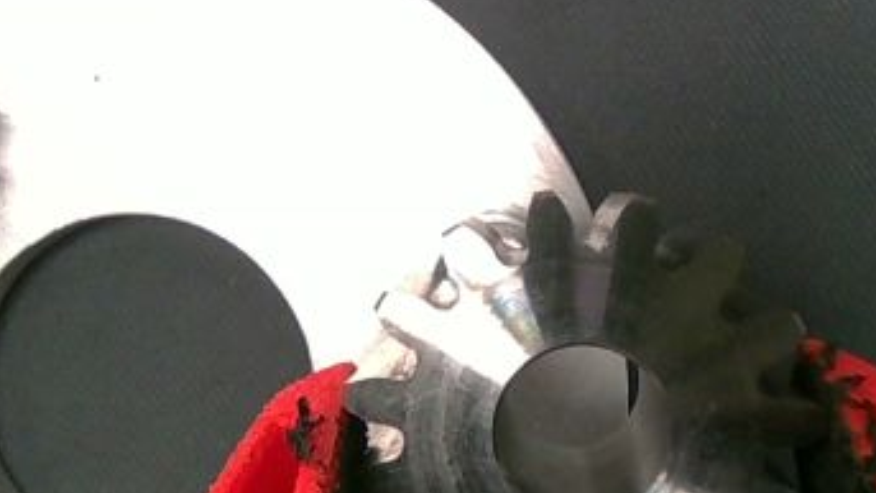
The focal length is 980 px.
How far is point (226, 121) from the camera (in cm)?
14.0
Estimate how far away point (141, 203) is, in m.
0.140
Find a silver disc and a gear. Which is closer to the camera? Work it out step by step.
Silver disc: pixel (213, 70), depth: about 14.0 cm
Gear: pixel (593, 489), depth: about 8.5 cm
Depths: 8.5 < 14.0
Closer to the camera: gear
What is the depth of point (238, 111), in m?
0.140
